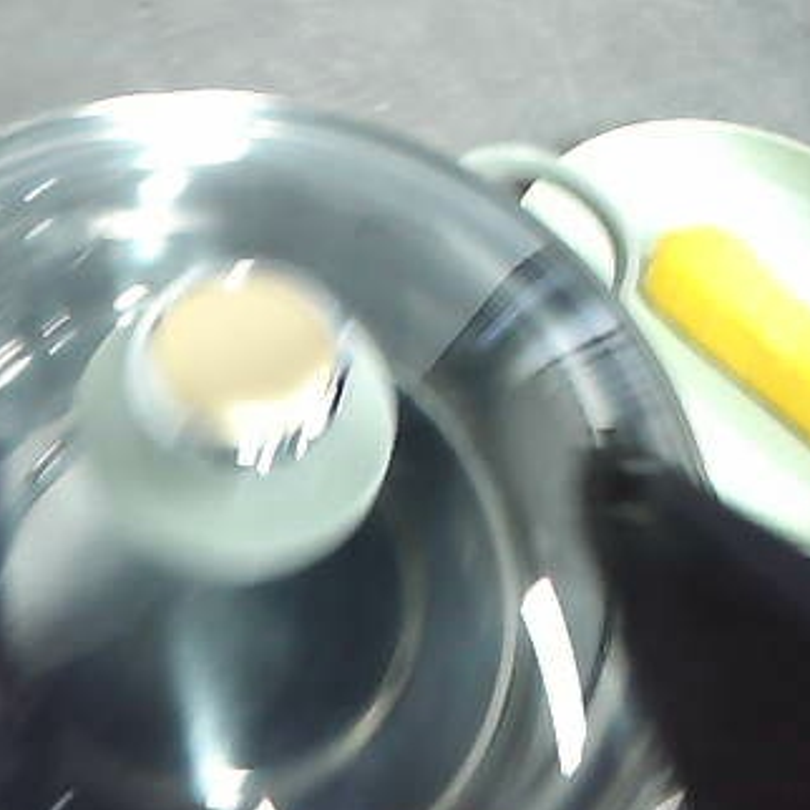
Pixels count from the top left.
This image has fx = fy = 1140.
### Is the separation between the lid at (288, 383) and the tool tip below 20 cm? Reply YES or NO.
YES

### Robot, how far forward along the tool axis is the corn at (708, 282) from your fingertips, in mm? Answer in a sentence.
Along where the gripper points, the separation between its tips and the corn at (708, 282) is 300 mm.

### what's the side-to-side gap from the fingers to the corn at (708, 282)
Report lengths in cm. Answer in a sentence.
To line the gripper up with the corn at (708, 282), it needs to move 16.3 cm to the right.

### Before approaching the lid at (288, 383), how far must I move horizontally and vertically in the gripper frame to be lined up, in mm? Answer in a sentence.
To center the lid at (288, 383) on the tool axis, the gripper moves 1 mm to the left and 36 mm down.

